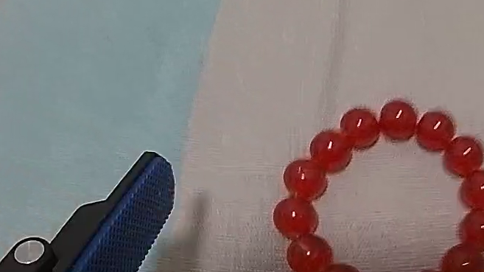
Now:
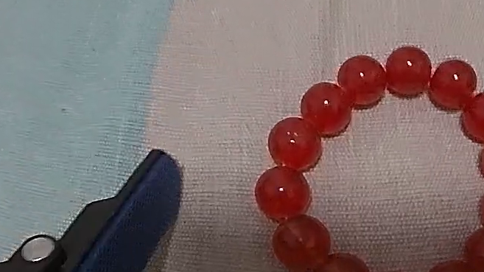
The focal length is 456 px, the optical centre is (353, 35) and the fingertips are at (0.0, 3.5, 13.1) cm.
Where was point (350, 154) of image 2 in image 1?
[349, 186]
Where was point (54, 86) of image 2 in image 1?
[99, 133]
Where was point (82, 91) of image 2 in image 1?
[125, 137]
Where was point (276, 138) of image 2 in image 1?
[290, 174]
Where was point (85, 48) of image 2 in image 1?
[125, 100]
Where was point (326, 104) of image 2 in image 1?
[330, 146]
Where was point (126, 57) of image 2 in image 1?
[163, 109]
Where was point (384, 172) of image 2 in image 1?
[377, 199]
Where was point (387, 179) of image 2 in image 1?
[379, 205]
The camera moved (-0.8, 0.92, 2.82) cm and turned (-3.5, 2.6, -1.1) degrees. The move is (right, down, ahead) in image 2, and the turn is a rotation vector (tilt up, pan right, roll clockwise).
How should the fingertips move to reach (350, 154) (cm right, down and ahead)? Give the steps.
In image 1: (349, 186)
Lens distortion: small
With the camera's turn undone = (349, 186) rotated by (3.5, -2.6, 1.1) degrees = (326, 156)
Disparity in x = 326 - 350 = -24 px
Pixels from centre = 326 - 353 = -27 px
Depth = (focal length * move right - pixels from centre * move ahead) / disparity = (456 * (-0.8) - (-27) * 2.82) / (-24) = (-364.8 - (-76.14)) / (-24) = -288.66 / (-24) = 12.0 cm
Right of the camera = (x - centre x) * depth / focal length = (350 - 353) * 12.0 / 456 = -0.1 cm
Down from the camera = (y - centre y) * depth / focal length = (154 - 35) * 12.0 / 456 = 3.1 cm
From the fingertips = (right, down, depth) - fingertips = (-0.1, 3.1, 12.0) - (0.0, 3.5, 13.1) = (-0.1, -0.4, -1.1) cm
Is that point where the fingertips would close? yes
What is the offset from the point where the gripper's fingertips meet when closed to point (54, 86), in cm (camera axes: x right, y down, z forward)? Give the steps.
In image 1: (99, 133)
Lens distortion: too large to triangulate
Depth by eye ≈ 12.9 cm
Right of the camera ≈ -10.1 cm
Down from the camera ≈ 1.7 cm
From the fingertips = (right, down, depth) - fingertips = (-10.1, 1.7, 12.9) - (0.0, 3.5, 13.1) = (-10.1, -1.8, -0.2) cm
Is that point where the fingertips would close? no
